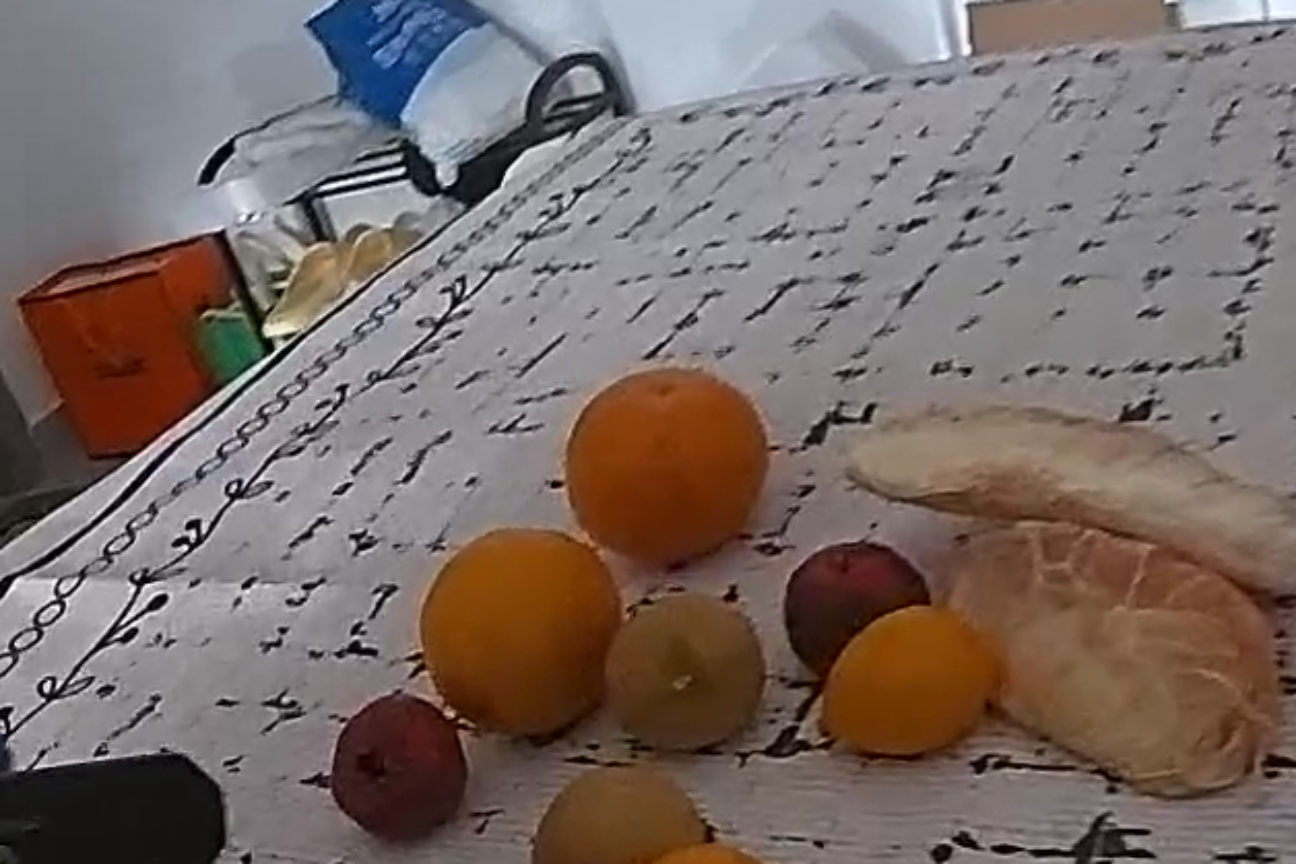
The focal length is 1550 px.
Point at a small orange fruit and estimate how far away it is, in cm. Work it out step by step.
Position in the image: (673, 450)
Edges: (566, 467), (766, 467)
Apparent span = 766 - 566 = 200 px
Physical span: about 4.1 cm
Distance = focal length * physical span / apparent span = 1550 * 4.1 / 200 = 31.8 cm
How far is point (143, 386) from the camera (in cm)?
240.7
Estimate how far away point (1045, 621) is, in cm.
24.9
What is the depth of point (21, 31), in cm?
226.4
